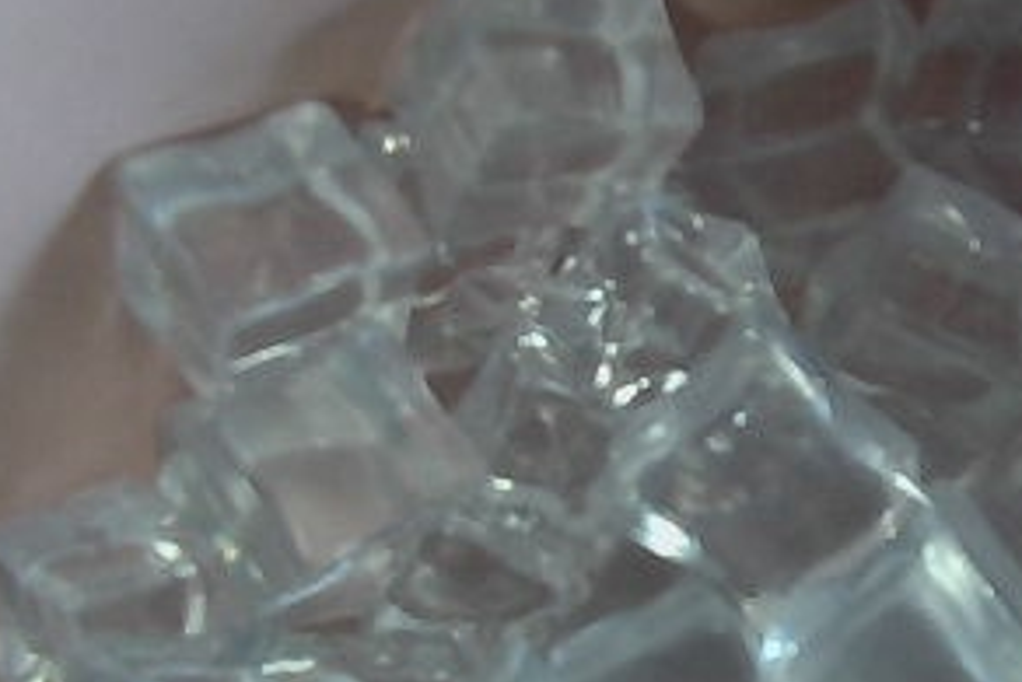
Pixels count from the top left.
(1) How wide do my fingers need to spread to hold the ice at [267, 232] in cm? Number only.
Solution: 3.0
